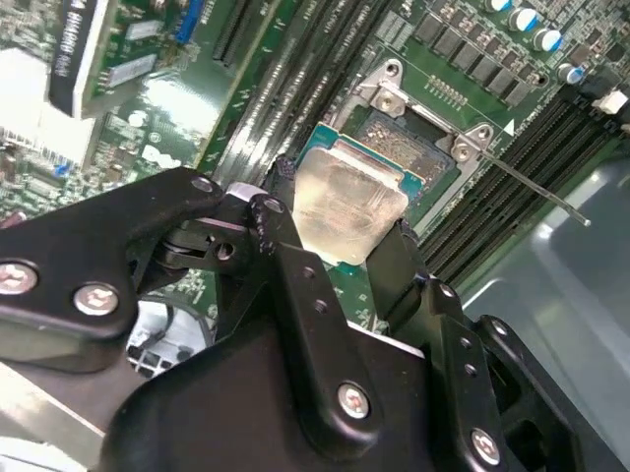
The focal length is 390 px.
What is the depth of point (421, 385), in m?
0.082
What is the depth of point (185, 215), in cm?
9.4
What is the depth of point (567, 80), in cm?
17.0
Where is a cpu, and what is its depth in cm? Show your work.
Position in the image: (346, 201)
Endpoints: (296, 173), (389, 228)
Apparent span = sqrt((389 - 296)^2 + (228 - 173)^2) = 108 px
True span: about 4.1 cm
Depth = focal length * true span / apparent span = 390 * 4.1 / 108 = 14.8 cm
